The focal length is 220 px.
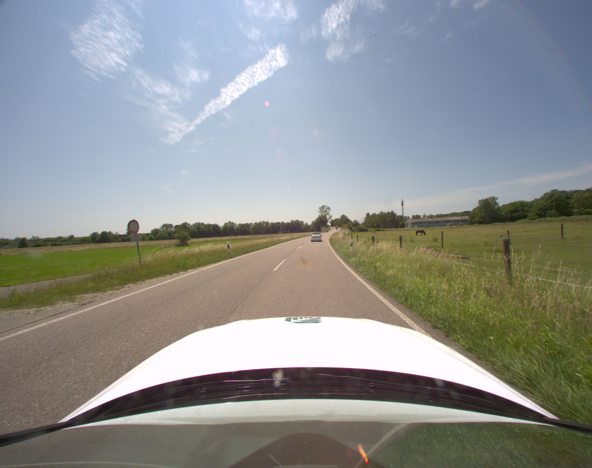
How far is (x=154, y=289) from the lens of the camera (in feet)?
20.3

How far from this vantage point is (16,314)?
4614mm

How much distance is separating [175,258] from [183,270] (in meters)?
2.81

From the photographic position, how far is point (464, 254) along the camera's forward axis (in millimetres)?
14279

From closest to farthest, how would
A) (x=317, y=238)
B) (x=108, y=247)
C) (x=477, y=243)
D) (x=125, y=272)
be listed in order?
(x=125, y=272) → (x=477, y=243) → (x=317, y=238) → (x=108, y=247)

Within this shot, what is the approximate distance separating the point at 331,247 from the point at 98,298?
60.9ft

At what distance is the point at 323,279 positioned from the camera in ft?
23.9

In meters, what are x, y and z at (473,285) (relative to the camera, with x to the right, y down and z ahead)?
(3.91, 1.17, 5.00)

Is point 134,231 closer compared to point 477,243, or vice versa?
point 134,231

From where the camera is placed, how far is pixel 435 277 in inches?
243

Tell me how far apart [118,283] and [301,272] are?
20.4 ft

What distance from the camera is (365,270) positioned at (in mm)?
8156

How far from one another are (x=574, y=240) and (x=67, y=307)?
3178 centimetres

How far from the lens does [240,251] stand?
1718 centimetres

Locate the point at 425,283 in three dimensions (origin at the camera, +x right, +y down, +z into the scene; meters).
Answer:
(3.16, 1.27, 5.60)

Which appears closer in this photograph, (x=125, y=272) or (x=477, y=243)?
(x=125, y=272)

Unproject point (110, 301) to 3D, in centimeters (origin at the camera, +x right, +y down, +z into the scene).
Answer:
(-444, 158, 519)

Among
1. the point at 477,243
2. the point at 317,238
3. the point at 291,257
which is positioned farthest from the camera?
the point at 317,238

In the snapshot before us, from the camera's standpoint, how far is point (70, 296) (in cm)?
585

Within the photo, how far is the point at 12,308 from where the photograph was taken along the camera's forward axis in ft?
17.3

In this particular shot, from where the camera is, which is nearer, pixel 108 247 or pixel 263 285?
pixel 263 285

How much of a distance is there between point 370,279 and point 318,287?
82.6 inches

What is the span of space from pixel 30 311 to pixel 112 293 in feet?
4.76
